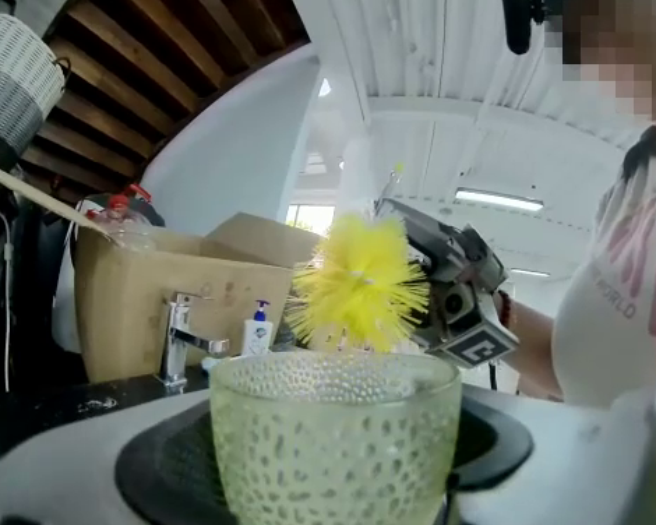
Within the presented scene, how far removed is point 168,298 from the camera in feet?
1.104

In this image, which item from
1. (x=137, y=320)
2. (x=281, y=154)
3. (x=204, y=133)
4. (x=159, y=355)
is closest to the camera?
(x=137, y=320)

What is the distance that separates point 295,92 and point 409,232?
1604 millimetres

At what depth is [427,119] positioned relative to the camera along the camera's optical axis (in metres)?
1.671

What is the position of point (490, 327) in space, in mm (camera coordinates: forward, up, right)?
(142, -50, 133)

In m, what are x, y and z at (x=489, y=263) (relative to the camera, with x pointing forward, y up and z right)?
(0.172, 0.002, 0.152)

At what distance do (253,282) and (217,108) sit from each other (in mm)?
1860

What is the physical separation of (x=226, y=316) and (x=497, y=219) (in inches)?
156.89

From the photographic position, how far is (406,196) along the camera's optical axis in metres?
3.380

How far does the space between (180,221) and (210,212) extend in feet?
0.998

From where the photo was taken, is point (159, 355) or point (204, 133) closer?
point (159, 355)

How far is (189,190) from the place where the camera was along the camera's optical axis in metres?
1.351

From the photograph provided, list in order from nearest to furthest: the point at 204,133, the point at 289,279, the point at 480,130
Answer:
the point at 289,279
the point at 204,133
the point at 480,130

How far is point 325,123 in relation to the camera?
1561mm

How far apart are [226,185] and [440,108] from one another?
1.904 m

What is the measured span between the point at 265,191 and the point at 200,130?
3.625 feet

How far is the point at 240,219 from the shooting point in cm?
104.9

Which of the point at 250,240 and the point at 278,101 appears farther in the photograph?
the point at 278,101

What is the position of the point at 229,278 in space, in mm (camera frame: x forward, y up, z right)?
(466, -35, -231)

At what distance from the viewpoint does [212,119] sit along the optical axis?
147.3 cm

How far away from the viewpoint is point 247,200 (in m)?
1.153

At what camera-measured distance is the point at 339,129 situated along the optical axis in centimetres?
178.4

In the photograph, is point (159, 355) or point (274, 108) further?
point (274, 108)
